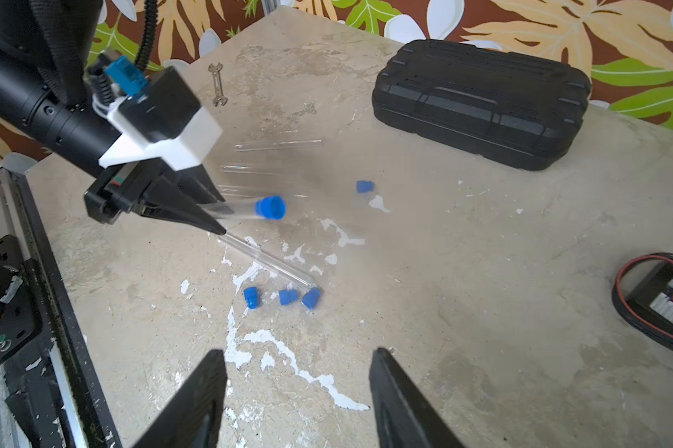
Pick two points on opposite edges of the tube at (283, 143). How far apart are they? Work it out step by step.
Actual span ≈ 15.1 cm
Endpoints: (234, 147), (322, 141)
Span in the image = √((322 - 234)² + (147 - 141)²) = 88 px
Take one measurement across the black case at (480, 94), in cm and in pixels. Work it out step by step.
Actual span ≈ 14.0 cm
Endpoints: (464, 150), (494, 51)
Span in the image = √((494 - 464)² + (150 - 51)²) = 103 px
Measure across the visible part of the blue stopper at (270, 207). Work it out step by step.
Actual span ≈ 2.3 cm
Endpoints: (255, 207), (286, 207)
Span in the image = 286 - 255 = 31 px
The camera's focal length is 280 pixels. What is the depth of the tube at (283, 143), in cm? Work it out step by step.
Distance from the camera = focal length · actual span / span in the image = 280 · 15.1 / 88 = 48.0 cm
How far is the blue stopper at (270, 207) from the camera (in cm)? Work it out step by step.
Distance from the camera = focal length · actual span / span in the image = 280 · 2.3 / 31 = 20.8 cm
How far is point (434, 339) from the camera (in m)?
0.283
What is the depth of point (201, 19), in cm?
69.2
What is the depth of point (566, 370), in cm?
25.2
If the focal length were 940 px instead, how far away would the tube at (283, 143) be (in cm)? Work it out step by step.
Distance from the camera = focal length · actual span / span in the image = 940 · 15.1 / 88 = 161.3 cm
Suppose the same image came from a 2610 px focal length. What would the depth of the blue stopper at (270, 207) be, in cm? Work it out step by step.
Distance from the camera = focal length · actual span / span in the image = 2610 · 2.3 / 31 = 193.6 cm
